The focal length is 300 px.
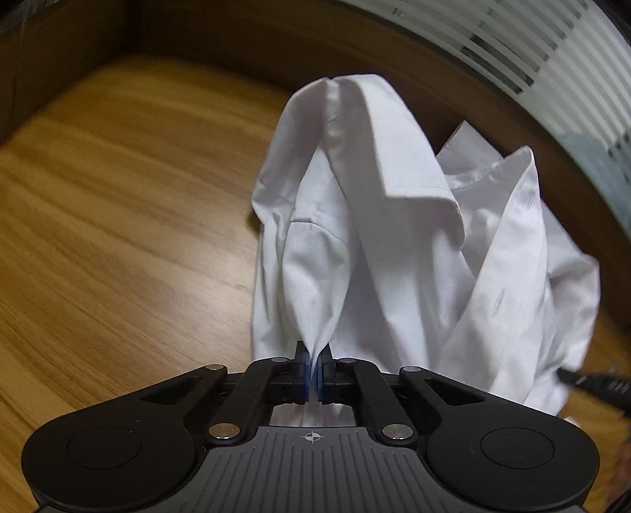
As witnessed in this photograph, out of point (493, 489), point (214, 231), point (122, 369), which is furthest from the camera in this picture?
point (214, 231)

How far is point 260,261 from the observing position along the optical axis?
0.204 metres

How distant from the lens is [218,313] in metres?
0.186

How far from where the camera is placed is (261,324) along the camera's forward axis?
182 mm

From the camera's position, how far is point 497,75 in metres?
0.225

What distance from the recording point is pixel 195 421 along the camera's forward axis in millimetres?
66

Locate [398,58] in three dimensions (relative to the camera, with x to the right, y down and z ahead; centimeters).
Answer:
(9.3, -23.9, 25.2)

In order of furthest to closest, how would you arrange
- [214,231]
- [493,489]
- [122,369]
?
[214,231], [122,369], [493,489]

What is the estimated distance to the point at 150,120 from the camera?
23.5 cm

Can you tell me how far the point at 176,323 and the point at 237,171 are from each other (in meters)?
0.139

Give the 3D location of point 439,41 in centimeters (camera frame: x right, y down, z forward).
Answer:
(13.5, -25.3, 22.2)

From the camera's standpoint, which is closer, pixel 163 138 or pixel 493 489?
pixel 493 489

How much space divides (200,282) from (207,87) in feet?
0.820

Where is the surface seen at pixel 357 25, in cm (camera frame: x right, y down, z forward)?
(4.7, -27.2, 23.2)

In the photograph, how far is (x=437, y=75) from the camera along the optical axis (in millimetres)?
253

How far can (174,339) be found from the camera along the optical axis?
170mm

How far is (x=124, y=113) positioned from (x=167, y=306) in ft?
0.737

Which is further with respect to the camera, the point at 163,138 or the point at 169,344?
the point at 163,138

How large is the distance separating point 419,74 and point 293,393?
0.336 meters

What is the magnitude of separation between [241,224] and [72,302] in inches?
5.61

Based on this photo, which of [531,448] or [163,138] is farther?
[163,138]

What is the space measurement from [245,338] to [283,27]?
0.335 meters

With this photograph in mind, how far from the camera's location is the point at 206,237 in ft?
0.675
